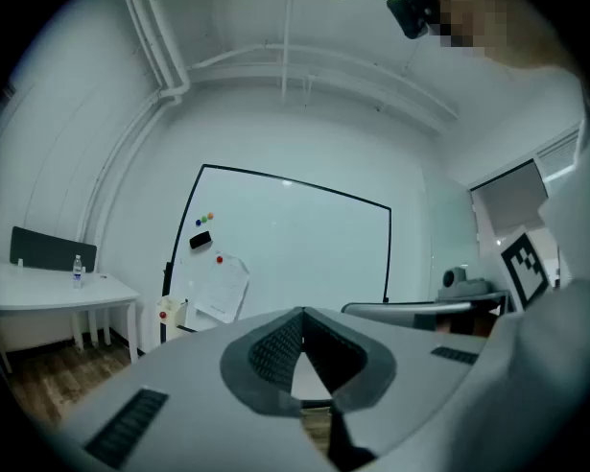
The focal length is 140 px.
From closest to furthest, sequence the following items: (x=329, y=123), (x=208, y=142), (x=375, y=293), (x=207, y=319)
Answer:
(x=207, y=319) → (x=375, y=293) → (x=208, y=142) → (x=329, y=123)

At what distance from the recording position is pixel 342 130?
895mm

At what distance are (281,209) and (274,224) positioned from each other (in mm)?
82

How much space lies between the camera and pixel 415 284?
0.757 metres

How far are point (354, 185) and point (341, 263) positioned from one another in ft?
1.552

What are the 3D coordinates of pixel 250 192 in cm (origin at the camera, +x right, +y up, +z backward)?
(-22.7, 22.4, -71.1)

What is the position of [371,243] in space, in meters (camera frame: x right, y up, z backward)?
(0.434, -0.041, -0.759)

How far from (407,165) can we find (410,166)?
1.49 inches

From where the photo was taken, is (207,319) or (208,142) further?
(208,142)

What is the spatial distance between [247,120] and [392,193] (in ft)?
4.175

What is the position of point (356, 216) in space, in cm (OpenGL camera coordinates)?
(34.6, 11.1, -77.2)

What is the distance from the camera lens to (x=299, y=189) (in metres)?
0.751

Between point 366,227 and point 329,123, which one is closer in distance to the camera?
point 366,227

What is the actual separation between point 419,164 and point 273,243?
143.7cm

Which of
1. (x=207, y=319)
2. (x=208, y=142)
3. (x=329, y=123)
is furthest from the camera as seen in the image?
(x=329, y=123)

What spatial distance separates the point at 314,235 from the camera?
0.719 meters

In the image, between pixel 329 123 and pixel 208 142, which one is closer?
pixel 208 142

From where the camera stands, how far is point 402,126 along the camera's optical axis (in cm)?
107.1

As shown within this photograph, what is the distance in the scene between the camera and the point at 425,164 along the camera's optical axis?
1.001 m

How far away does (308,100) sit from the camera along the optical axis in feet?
3.100

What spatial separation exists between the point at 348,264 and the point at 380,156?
32.92 inches

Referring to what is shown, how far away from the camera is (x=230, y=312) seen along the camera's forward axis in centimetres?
59.8

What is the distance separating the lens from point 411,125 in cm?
111.8
